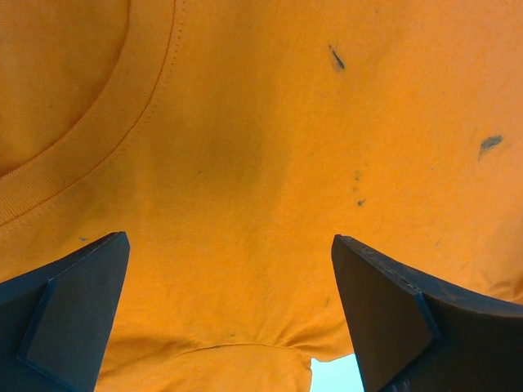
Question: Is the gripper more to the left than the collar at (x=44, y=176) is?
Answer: Nope.

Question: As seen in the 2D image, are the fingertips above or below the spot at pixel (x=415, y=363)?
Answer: Above.

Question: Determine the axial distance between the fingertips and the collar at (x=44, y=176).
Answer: 0.017 meters.

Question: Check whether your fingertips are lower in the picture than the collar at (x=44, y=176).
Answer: Yep.

